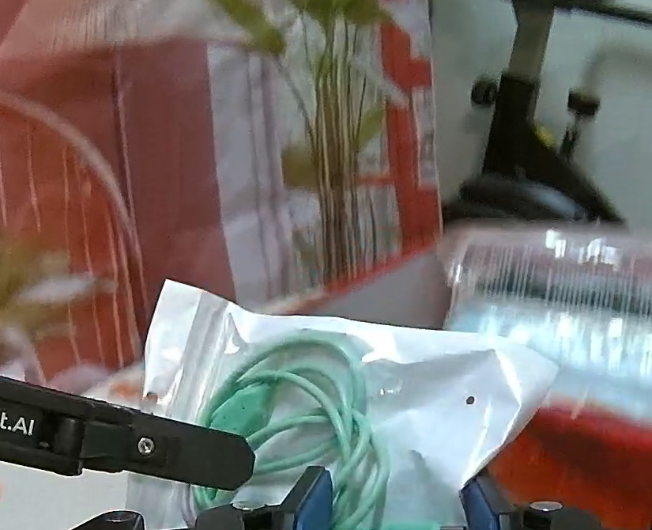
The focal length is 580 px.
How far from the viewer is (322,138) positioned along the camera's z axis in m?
0.731

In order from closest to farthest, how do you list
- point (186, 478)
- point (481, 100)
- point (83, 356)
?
point (186, 478) < point (83, 356) < point (481, 100)

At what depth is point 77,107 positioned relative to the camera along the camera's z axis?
0.500 metres

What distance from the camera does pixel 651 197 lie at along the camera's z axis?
3.389 feet

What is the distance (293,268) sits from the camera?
2.405 feet

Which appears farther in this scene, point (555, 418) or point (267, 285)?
point (267, 285)

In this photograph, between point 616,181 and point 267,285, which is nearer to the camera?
point 267,285

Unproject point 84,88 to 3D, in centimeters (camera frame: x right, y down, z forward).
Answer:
(-22.6, -16.8, 50.1)

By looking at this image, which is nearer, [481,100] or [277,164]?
[277,164]

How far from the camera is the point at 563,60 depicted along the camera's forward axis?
3.629 feet

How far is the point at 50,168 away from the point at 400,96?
1.649 feet

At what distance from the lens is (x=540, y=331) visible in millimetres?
384

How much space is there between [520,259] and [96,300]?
391 mm

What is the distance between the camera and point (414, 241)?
0.879 m

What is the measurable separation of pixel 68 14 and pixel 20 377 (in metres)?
0.333

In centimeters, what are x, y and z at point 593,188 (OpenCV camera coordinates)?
(42.1, -13.1, 87.1)

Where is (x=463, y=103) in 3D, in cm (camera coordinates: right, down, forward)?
(29.7, -36.6, 126.2)

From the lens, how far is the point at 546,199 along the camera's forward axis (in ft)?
2.962

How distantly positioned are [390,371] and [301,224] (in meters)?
0.574

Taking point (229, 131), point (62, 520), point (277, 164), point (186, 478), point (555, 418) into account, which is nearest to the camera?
point (186, 478)

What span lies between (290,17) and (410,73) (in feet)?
0.771

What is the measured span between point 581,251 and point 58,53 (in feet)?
1.548

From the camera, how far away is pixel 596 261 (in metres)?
0.386
